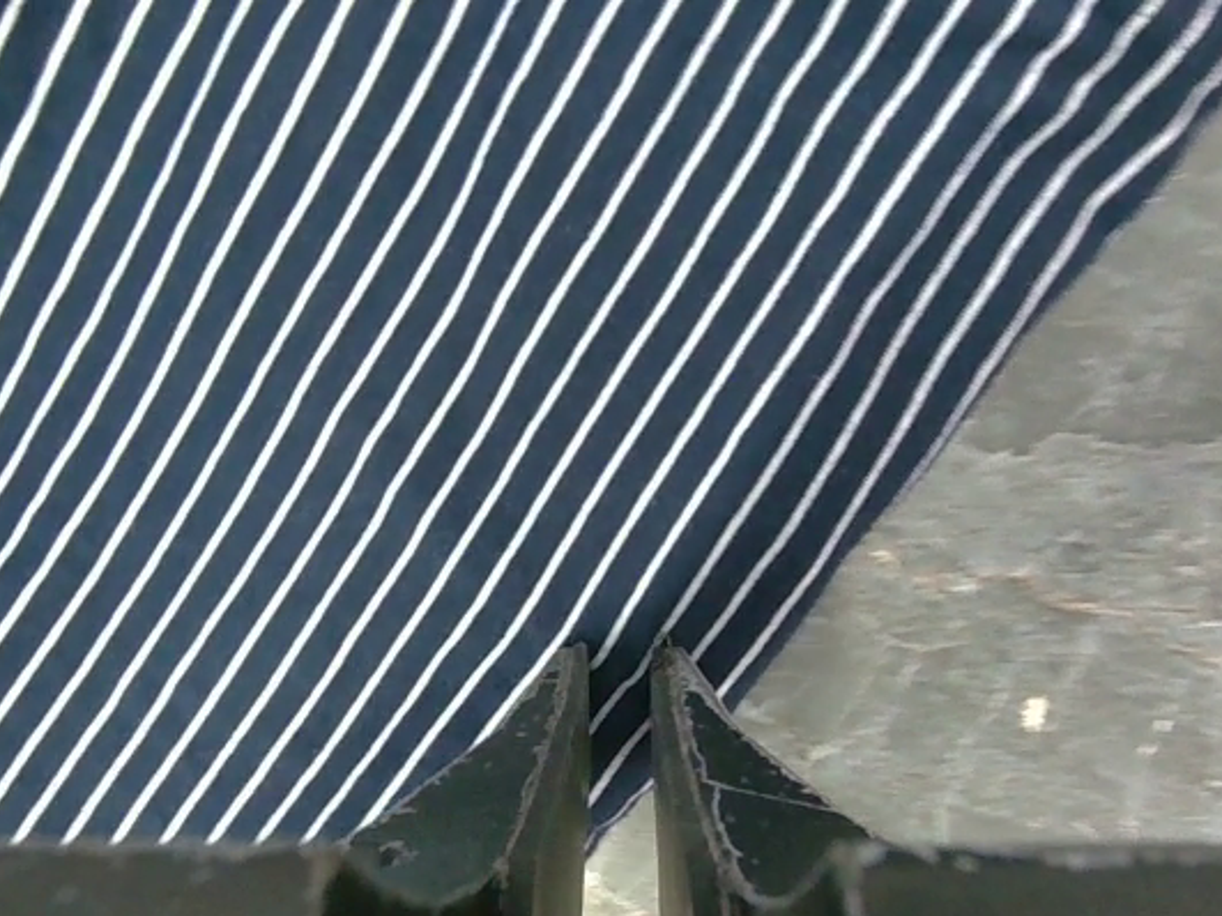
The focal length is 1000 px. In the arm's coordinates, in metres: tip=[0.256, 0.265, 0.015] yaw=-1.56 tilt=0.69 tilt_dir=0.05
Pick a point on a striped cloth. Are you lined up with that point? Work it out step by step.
Striped cloth: pixel (286, 355)
Going straight down, the gripper lands at: (621, 656)
Error right in the image ≈ -0.050 m
Error up in the image ≈ 0.046 m
Image right, in the arm's axes = (cos(yaw), sin(yaw)) = (cos(-1.56), sin(-1.56)) = (0.011, -1.000)
Image up, in the arm's axes = (-sin(yaw), cos(yaw)) = (1.000, 0.011)
Move = error right × image right + error up × image up = -0.050 × (0.011, -1.000) + 0.046 × (1.000, 0.011) = (0.045, 0.051) m
New position = tip + move = (0.256, 0.265) + (0.045, 0.051) = (0.301, 0.316) m
Length of the move = √(0.045² + 0.051²) = 0.068 m
Lined up (within 0.02 m)? 0.068 ≥ 0.02, so no
